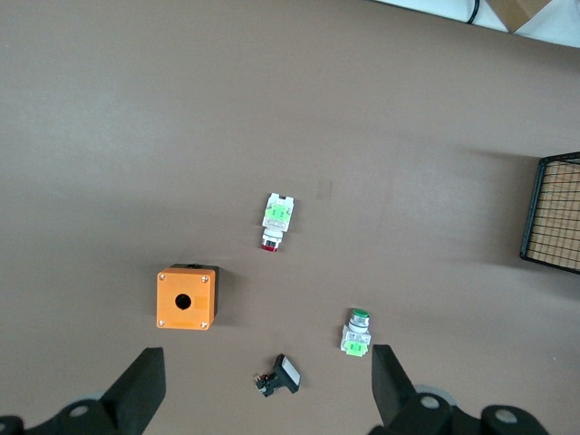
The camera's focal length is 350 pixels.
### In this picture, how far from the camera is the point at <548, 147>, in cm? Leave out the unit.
52.7

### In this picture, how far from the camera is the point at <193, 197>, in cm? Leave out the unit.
52.3

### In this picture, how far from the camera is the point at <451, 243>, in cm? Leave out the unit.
53.5

